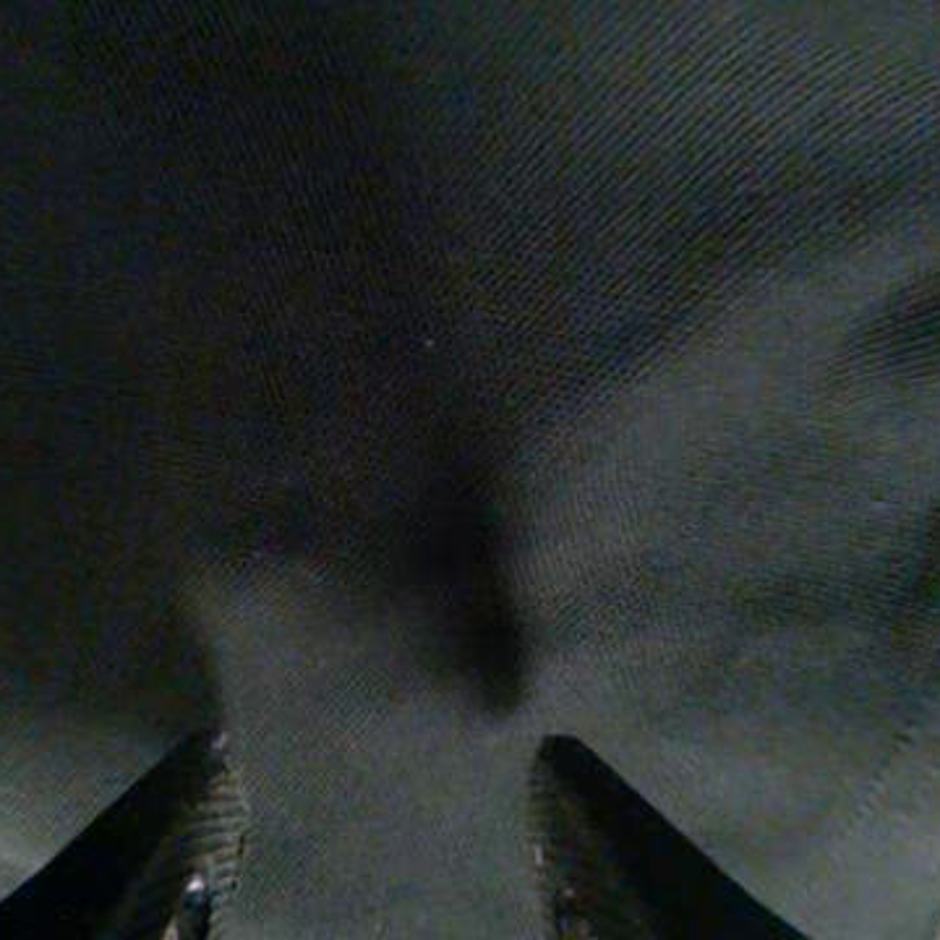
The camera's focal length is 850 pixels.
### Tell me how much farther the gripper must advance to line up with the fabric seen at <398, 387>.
16 mm

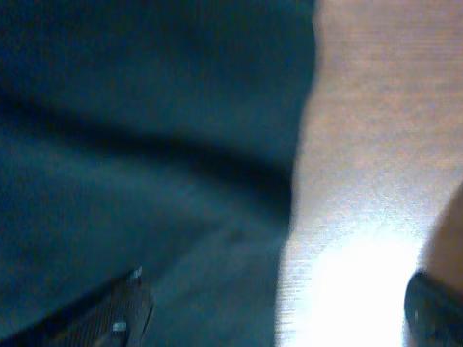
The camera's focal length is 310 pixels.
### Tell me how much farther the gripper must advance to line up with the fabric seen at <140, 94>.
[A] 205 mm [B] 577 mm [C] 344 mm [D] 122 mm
D

